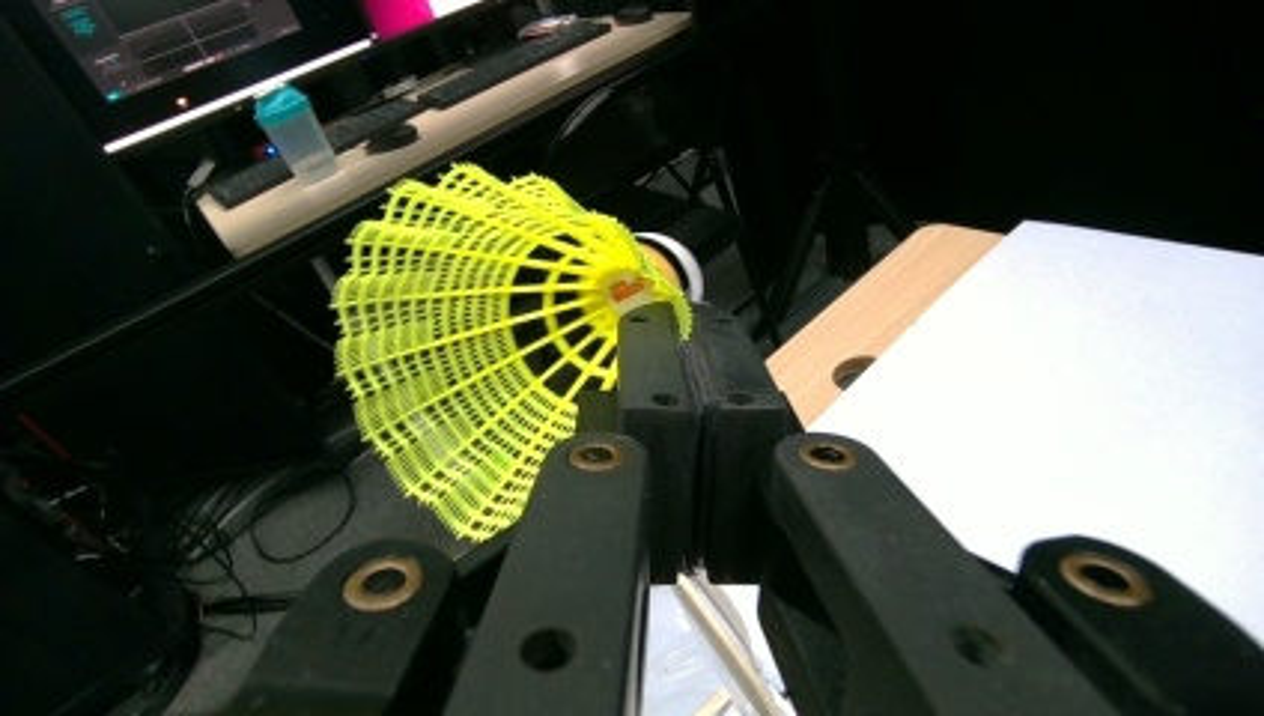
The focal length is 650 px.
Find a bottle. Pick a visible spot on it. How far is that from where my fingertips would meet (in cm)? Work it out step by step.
Where the fingertips would meet: pixel (690, 369), depth: about 11.2 cm
Bottle: pixel (293, 132), depth: about 110.2 cm
Ahead = object depth - fingertip depth = 110.2 - 11.2 = 99.0 cm
Right of the fingertips: about -59.0 cm
Down from the fingertips: about -38.9 cm
Total distance = sqrt(ahead^2 + right^2 + down^2) = sqrt(99.0^2 + (-59.0)^2 + (-38.9)^2) = 121.6 cm
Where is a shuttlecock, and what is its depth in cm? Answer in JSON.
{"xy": [493, 338], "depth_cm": 16.2}
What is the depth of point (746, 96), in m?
1.398
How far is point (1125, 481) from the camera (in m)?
0.395
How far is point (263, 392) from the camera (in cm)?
145.9
